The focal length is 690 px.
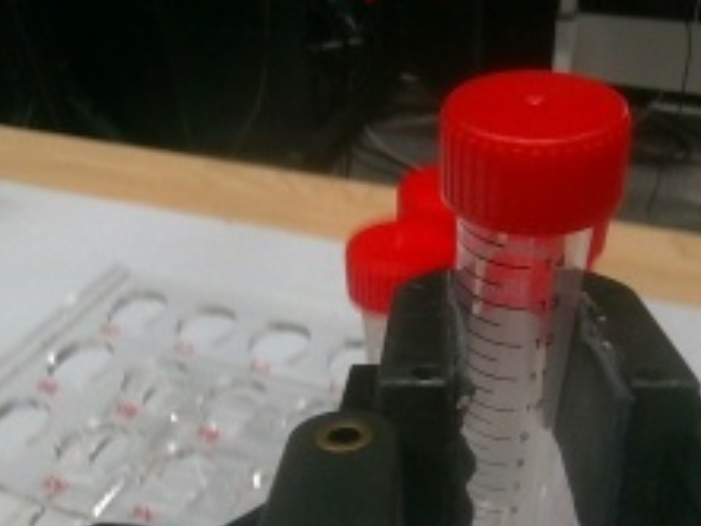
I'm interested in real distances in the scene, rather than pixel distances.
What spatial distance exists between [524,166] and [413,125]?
78.40 inches

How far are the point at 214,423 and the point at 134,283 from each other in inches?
2.69

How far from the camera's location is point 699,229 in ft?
4.675

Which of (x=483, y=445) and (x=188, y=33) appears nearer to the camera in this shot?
(x=483, y=445)

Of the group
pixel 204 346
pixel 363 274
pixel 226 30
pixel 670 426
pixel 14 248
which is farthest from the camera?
pixel 226 30

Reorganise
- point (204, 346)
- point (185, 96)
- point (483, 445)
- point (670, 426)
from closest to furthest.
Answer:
point (670, 426)
point (483, 445)
point (204, 346)
point (185, 96)

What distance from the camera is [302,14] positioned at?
163.0 cm

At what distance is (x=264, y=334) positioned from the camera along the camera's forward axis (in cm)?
20.1

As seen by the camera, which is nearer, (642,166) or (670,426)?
(670,426)

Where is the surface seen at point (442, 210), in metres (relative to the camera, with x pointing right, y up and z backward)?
(0.018, 0.010, -0.135)

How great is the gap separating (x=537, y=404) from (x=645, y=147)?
1.864 m

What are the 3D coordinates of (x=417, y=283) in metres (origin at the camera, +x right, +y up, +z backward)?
(0.010, -0.003, -0.096)

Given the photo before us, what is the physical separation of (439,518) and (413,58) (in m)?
2.060

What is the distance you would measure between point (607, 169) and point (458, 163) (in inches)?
0.52

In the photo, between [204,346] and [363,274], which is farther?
[204,346]

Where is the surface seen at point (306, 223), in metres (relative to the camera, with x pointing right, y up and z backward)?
(-0.025, 0.023, -0.424)

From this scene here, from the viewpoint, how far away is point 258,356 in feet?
0.632

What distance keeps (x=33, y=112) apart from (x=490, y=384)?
1.663 m

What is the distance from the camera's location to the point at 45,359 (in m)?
0.198

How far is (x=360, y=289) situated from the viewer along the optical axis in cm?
12.7

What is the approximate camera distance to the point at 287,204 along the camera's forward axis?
44.5cm

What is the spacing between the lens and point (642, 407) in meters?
0.068

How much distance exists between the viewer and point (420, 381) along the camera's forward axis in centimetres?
7.3
